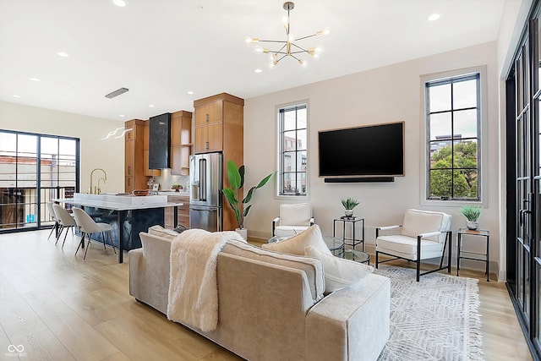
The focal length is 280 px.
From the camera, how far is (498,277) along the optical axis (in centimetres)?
330

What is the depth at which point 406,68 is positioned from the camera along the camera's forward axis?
4145mm

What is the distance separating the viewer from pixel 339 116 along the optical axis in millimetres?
4758

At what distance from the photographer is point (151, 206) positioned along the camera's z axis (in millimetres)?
4559

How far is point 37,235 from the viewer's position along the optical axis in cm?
597

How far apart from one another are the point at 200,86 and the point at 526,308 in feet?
17.4

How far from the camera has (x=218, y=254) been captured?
182 centimetres

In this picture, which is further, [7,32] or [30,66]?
[30,66]

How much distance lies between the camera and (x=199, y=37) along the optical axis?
11.3ft

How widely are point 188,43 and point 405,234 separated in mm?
3822

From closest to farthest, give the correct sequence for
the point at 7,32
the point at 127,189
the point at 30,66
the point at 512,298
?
1. the point at 512,298
2. the point at 7,32
3. the point at 30,66
4. the point at 127,189

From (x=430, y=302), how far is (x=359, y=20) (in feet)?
9.82

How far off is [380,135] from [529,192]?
2267 mm

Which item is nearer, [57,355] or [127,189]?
[57,355]

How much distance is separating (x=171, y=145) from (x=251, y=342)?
20.7 feet

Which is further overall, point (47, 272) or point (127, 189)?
point (127, 189)

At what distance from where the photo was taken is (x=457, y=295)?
2.85 metres

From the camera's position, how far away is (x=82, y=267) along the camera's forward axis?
12.3ft

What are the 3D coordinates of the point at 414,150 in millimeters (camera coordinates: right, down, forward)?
(2088, -429, 4082)

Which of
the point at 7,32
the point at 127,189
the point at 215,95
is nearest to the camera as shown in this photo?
the point at 7,32

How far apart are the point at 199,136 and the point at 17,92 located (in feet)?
11.8

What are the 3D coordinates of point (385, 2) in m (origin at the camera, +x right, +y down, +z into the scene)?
(1.13, -1.75, 2.77)

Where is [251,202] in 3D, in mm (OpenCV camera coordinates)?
(-399, 462, 5918)
